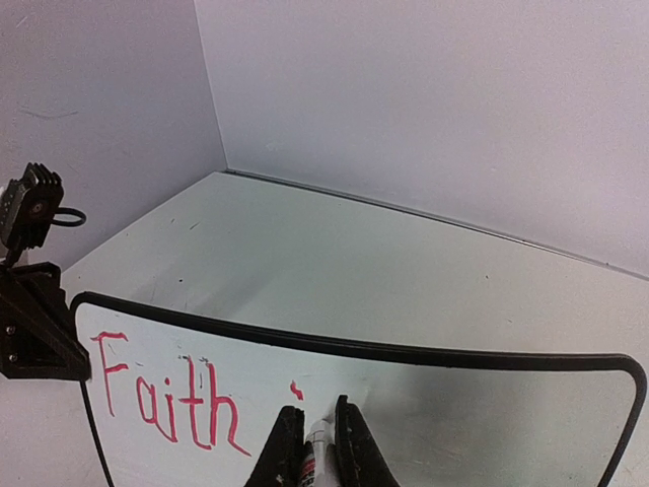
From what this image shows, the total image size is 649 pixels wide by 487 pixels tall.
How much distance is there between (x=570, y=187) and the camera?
40.9cm

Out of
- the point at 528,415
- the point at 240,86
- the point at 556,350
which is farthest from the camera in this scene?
the point at 240,86

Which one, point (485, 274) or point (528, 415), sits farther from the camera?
point (485, 274)

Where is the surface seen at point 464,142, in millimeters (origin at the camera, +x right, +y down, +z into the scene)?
(223, -153, 478)

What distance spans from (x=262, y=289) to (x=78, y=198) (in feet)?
1.318

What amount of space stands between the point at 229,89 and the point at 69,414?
0.657 meters

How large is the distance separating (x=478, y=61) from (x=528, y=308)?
0.331 m

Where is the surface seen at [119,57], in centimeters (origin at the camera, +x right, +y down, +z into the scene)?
(-36.6, -34.8, 51.6)

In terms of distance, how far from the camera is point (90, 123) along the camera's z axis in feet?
1.696

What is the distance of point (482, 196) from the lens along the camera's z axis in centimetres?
50.6

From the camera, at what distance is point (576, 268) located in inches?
15.96

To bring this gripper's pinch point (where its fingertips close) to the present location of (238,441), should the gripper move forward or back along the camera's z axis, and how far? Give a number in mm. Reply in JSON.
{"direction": "forward", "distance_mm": 48}

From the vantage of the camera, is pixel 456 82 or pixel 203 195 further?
pixel 203 195

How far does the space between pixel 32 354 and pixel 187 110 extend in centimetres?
63.2

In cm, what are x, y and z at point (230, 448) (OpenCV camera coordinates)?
(-4.1, 9.7, 14.4)

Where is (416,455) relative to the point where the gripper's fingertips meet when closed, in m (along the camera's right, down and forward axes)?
(0.038, 0.034, 0.027)

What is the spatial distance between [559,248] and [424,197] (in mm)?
244

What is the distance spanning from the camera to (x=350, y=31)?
0.475 metres

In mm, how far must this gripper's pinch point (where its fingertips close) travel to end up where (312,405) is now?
38

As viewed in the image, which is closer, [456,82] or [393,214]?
[456,82]

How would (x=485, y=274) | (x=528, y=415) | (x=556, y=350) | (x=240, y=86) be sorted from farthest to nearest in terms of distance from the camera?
1. (x=240, y=86)
2. (x=485, y=274)
3. (x=556, y=350)
4. (x=528, y=415)

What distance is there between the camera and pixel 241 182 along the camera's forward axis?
73.9 centimetres

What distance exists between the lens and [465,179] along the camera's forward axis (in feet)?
1.668

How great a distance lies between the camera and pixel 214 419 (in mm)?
144

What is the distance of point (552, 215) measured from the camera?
449mm

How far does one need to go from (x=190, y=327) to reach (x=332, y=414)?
0.070 metres

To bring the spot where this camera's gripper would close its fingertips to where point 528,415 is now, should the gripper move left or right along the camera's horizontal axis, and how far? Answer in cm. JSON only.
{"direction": "right", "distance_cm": 8.0}
